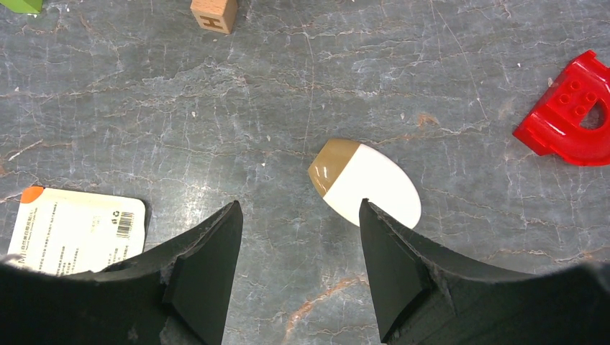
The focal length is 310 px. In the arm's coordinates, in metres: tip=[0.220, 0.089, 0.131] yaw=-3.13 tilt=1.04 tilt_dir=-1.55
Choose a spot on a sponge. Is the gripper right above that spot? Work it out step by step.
Sponge: at (366, 181)
Going straight down, the gripper lands at: (303, 213)
Error right in the image ≈ 0.051 m
Error up in the image ≈ 0.025 m
Image right, in the arm's axes = (cos(yaw), sin(yaw)) = (cos(-3.13), sin(-3.13)) = (-1.000, -0.012)
Image up, in the arm's axes = (-sin(yaw), cos(yaw)) = (0.012, -1.000)
Move = error right × image right + error up × image up = 0.051 × (-1.000, -0.012) + 0.025 × (0.012, -1.000) = (-0.051, -0.026) m
Goal = tip + move = (0.220, 0.089) + (-0.051, -0.026) = (0.169, 0.063) m
Length of the move = √((-0.051)² + (-0.026)²) = 0.057 m
Lined up (within 0.02 m)? 0.057 ≥ 0.02, so no
